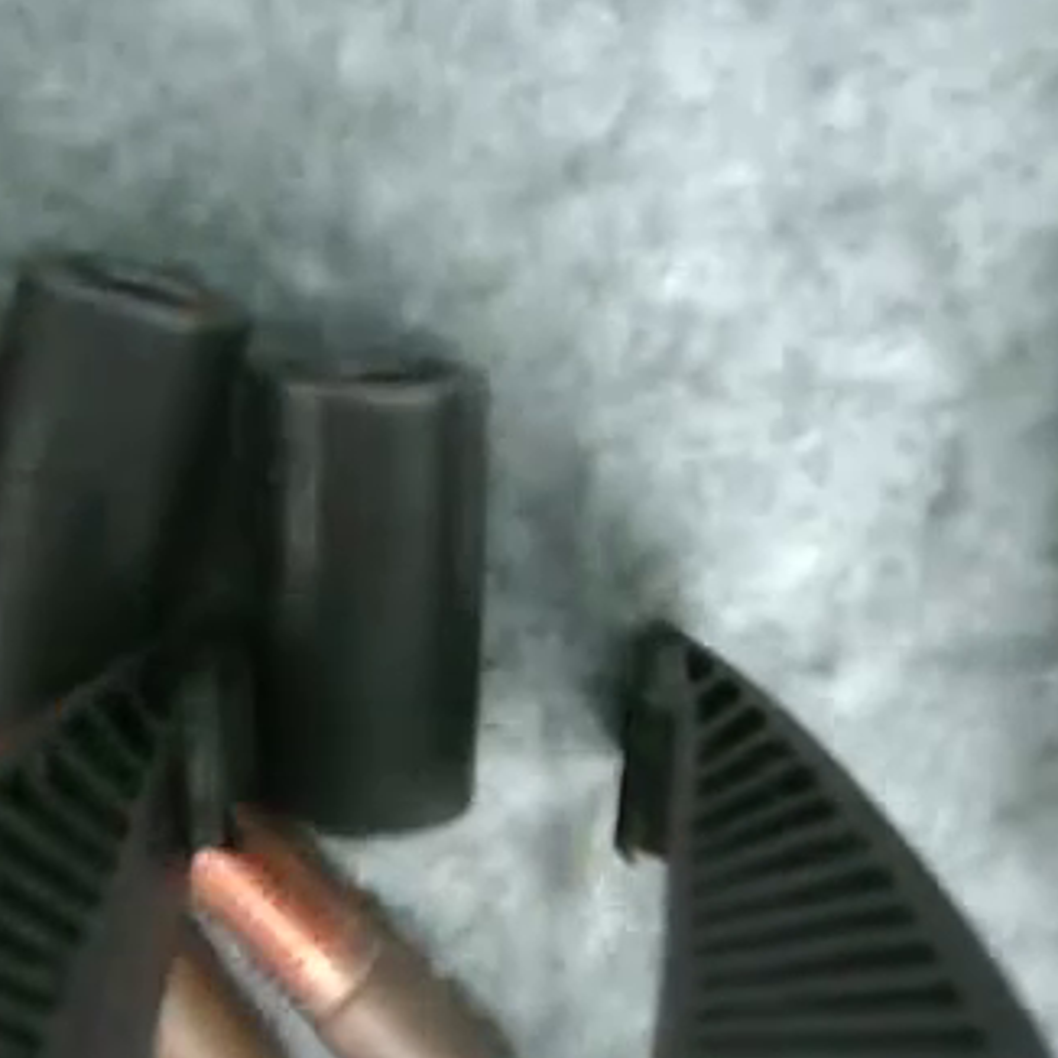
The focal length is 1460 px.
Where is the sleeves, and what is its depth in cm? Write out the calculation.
Pixel: (368, 585)
Endpoints: (371, 345), (371, 835)
Size in the image = 835 − 345 = 490 px
True size ≈ 3.8 cm
Distance from the camera = focal length × true size ÷ size in the image = 1460 × 3.8 ÷ 490 = 11.3 cm
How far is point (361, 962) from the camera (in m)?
0.12
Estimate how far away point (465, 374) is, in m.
0.11
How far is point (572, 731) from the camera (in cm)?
11.9
